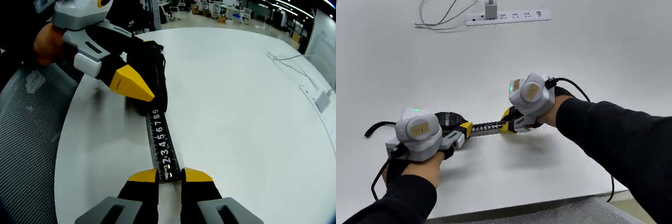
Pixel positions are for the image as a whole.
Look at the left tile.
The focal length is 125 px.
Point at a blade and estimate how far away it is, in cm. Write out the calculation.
Location: (160, 142)
Edges: (150, 149), (172, 142)
Span in pixels = sqrt((172 - 150)**2 + (149 - 142)**2) = 23 px
True span ~ 2.3 cm
Distance = focal length * true span / span in pixels = 125 * 2.3 / 23 = 12.5 cm
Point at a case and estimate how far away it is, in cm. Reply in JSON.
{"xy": [152, 69], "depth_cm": 14.8}
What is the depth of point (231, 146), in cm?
13.1
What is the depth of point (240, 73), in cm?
21.6
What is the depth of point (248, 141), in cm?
13.1
